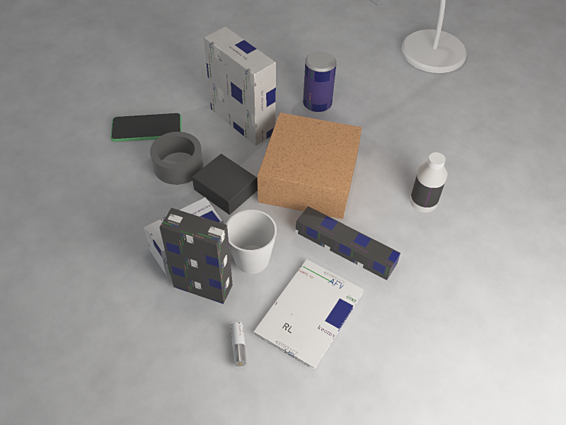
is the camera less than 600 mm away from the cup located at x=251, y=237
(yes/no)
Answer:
No
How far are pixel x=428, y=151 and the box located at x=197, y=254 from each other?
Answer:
589 mm
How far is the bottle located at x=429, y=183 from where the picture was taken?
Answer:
1141 mm
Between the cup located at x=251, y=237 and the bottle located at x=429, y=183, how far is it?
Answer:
343 mm
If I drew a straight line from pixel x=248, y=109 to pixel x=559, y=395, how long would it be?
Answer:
760 mm
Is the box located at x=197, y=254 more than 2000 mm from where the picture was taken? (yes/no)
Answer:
No
